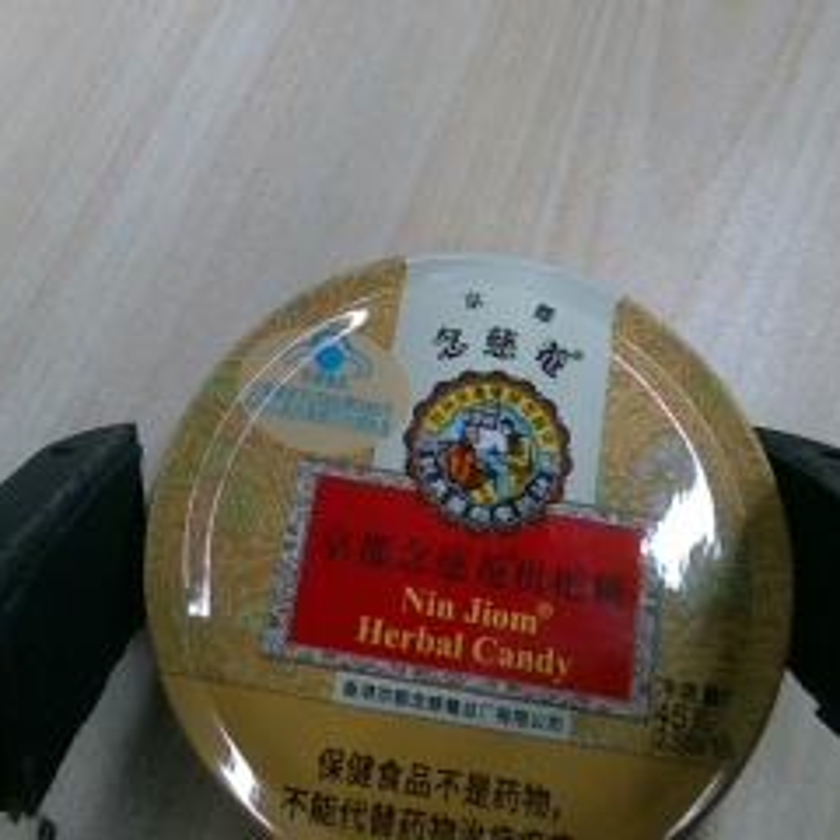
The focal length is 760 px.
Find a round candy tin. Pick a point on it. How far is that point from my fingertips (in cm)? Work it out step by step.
Where the fingertips would meet: at (432, 470), depth ≈ 11.4 cm
Round candy tin: at (467, 551), depth ≈ 8.3 cm
Forward = object depth - fingertip depth = 8.3 - 11.4 = -3.1 cm
Right of the fingertips ≈ 0.1 cm
Down from the fingertips ≈ 0.7 cm
Straight-line distance = √(forward² + right² + down²) = √((-3.1)² + 0.1² + 0.7²) = 3.2 cm
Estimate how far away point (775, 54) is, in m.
0.125
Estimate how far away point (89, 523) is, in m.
0.075
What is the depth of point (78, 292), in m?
0.113
